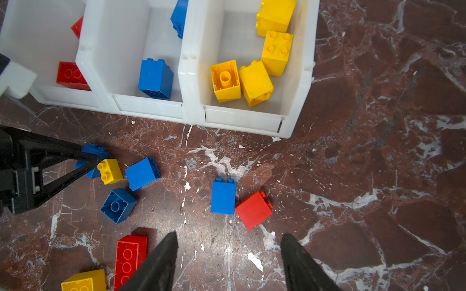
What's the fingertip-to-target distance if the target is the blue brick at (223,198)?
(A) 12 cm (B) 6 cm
A
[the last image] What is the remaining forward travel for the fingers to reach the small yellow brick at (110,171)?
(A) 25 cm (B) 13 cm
B
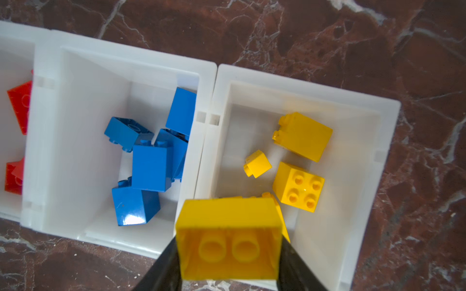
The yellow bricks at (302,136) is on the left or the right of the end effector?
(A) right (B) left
A
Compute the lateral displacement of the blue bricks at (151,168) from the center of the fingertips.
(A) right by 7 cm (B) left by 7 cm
B
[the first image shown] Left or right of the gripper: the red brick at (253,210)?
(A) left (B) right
B
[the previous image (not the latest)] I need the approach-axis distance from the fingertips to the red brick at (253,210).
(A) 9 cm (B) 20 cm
A
